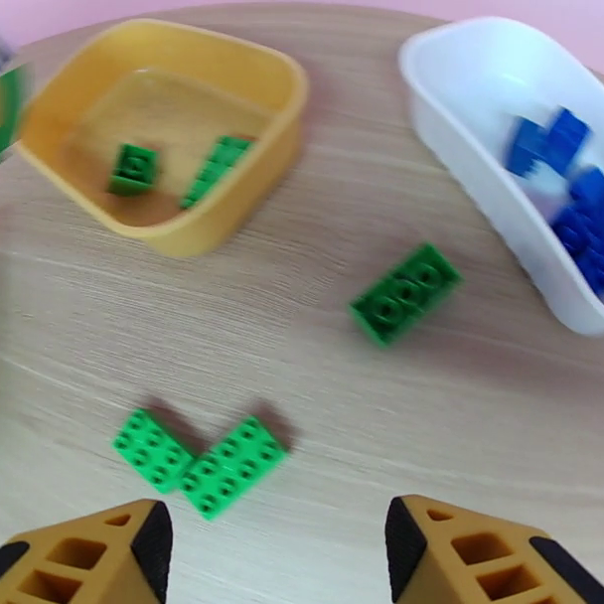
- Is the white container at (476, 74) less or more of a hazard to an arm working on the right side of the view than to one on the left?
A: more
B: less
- A
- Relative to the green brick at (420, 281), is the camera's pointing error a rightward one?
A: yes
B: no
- B
